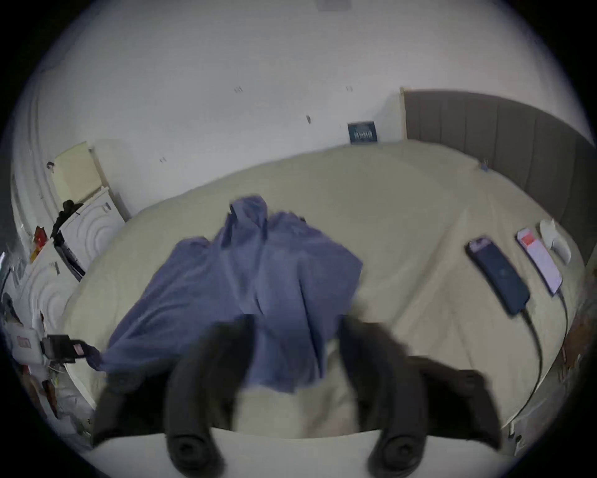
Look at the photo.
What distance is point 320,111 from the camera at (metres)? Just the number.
0.827

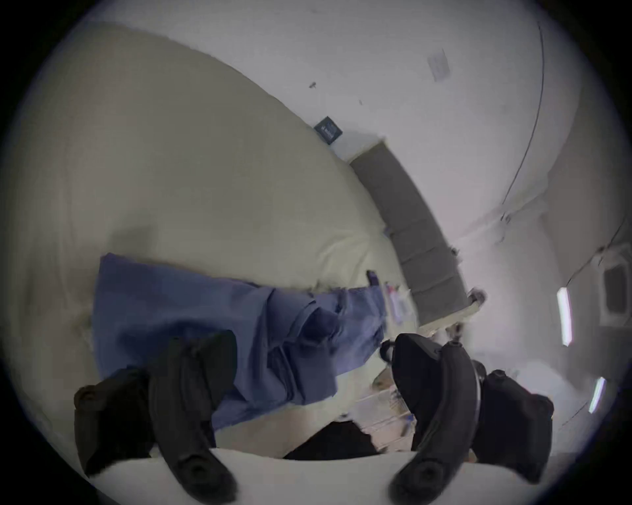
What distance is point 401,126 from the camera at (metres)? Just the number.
0.895

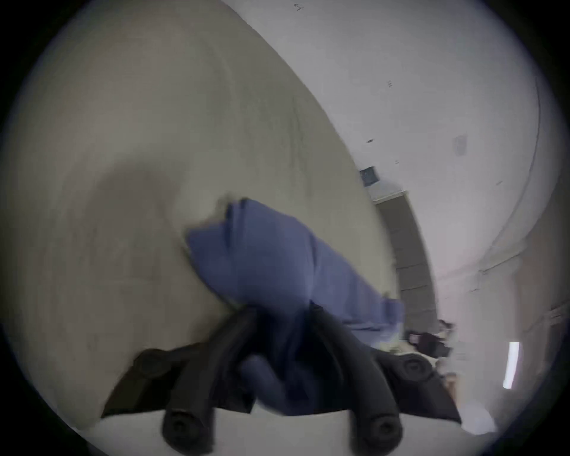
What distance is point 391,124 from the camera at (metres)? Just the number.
0.770

